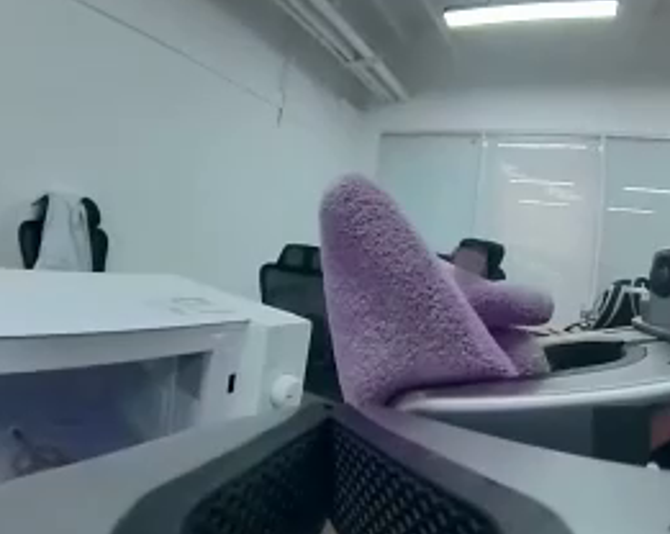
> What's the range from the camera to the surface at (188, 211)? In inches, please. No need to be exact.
93 in
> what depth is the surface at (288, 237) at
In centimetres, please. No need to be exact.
324 cm
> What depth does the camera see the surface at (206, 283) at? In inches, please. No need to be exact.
101 in
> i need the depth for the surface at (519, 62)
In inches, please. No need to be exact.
128 in
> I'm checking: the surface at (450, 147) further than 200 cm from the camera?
yep
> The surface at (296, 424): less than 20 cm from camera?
yep
